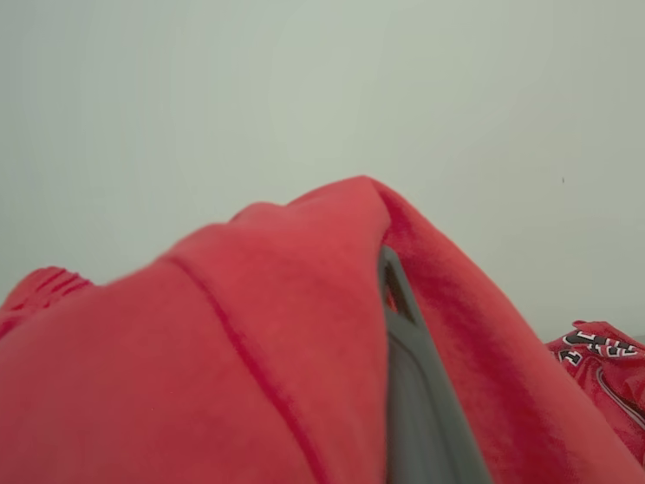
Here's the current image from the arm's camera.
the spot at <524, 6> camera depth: 21.0 inches.
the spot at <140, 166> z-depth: 22.6 inches.
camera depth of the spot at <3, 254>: 23.4 inches.
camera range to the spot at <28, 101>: 21.6 inches.
